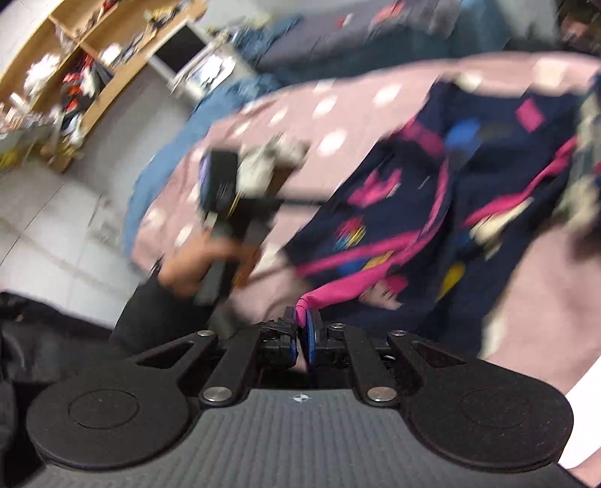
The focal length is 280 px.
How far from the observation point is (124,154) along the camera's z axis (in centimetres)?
164.7

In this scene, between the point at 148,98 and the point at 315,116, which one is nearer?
the point at 315,116

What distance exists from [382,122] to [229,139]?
67.2cm

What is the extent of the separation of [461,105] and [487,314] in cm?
36.1

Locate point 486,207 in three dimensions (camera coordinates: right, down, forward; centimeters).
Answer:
(20.3, -4.6, 26.5)

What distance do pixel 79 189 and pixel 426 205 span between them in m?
2.017

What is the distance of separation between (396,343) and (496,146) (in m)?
0.336

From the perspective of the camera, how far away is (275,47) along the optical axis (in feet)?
5.390

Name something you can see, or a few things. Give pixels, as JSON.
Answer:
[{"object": "wooden shelf", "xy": [47, 41]}]

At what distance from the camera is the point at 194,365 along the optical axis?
6.9 cm

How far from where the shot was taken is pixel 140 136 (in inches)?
65.65

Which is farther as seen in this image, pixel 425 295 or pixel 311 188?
pixel 311 188

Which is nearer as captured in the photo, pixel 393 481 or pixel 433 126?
pixel 393 481

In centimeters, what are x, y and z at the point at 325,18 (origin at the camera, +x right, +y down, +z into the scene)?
(13.3, -156.8, 143.1)

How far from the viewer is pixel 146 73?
4.853 ft

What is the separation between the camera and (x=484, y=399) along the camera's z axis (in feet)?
0.157

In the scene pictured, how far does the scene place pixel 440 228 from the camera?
29.4cm

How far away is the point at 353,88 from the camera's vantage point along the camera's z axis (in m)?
0.680
